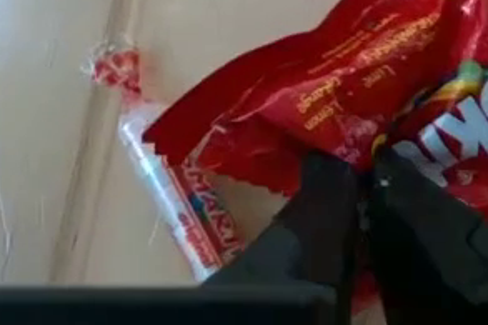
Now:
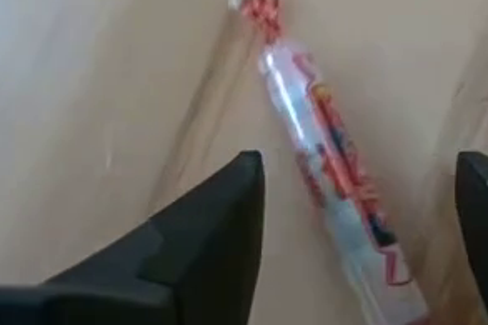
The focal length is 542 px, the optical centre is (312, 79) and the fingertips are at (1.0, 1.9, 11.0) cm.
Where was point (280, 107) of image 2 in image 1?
[143, 176]
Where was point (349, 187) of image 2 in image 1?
[213, 254]
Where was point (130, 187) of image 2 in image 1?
[30, 262]
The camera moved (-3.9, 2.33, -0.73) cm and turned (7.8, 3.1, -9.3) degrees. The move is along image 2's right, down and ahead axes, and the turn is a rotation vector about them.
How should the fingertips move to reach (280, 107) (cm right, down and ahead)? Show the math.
Match in image 1: (143, 176)
Lens distortion: small
Corrected for the turn = (143, 176) rotated by (-7.8, -3.1, 9.3) degrees = (84, 224)
Parallax in x = 84 - 280 = -196 px
Pixels from centre = 84 - 312 = -228 px
Depth = (focal length * move right - pixels from centre * move ahead) / parallax = (542 * (-3.9) - (-228) * (-0.73)) / (-196) = (-2113.8 - 166.44) / (-196) = -2280.24 / (-196) = 11.6 cm
Right of the camera = (x - centre x) * depth / focal length = (280 - 312) * 11.6 / 542 = -0.7 cm
Down from the camera = (y - centre y) * depth / focal length = (107 - 79) * 11.6 / 542 = 0.6 cm
Offset = (right, down, depth) - fingertips = (-0.7, 0.6, 11.6) - (1.0, 1.9, 11.0) = (-1.7, -1.3, 0.6) cm
Would closing now pinch that exact spot? maybe
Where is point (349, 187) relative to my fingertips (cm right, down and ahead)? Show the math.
Match in image 1: (213, 254)
Lens distortion: small
Corrected for the turn = (213, 254) rotated by (-7.8, -3.1, 9.3) degrees = (141, 320)
Parallax in x = 141 - 349 = -208 px
Pixels from centre = 141 - 312 = -171 px
Depth = (focal length * move right - pixels from centre * move ahead) / parallax = (542 * (-3.9) - (-171) * (-0.73)) / (-208) = (-2113.8 - 124.83) / (-208) = -2238.63 / (-208) = 10.8 cm
Right of the camera = (x - centre x) * depth / focal length = (349 - 312) * 10.8 / 542 = 0.7 cm
Down from the camera = (y - centre y) * depth / focal length = (187 - 79) * 10.8 / 542 = 2.2 cm
Offset = (right, down, depth) - fingertips = (0.7, 2.2, 10.8) - (1.0, 1.9, 11.0) = (-0.3, 0.3, -0.2) cm
Would closing now pinch that exact spot? yes
